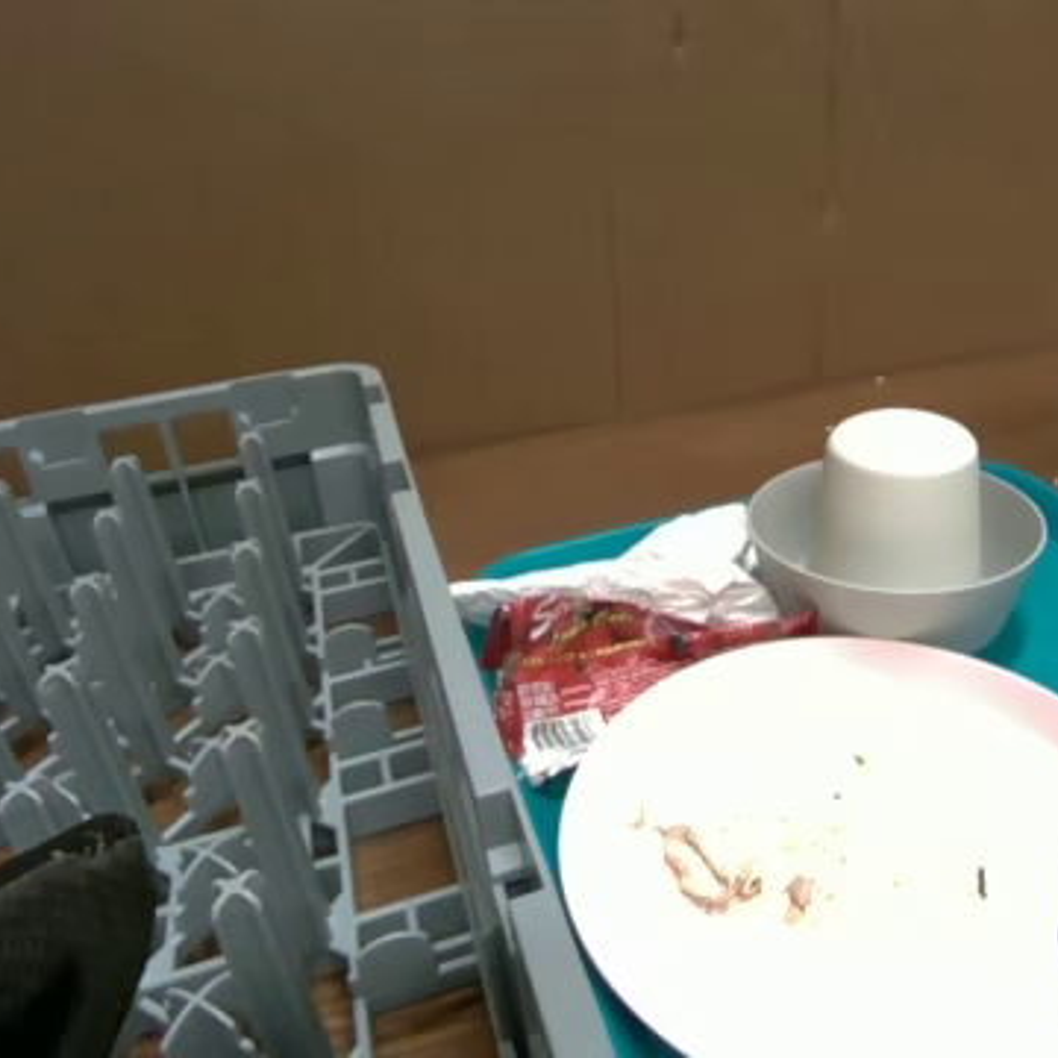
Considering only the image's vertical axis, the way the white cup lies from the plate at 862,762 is up.
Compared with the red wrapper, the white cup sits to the right in the photo.
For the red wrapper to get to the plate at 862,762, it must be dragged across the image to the right.
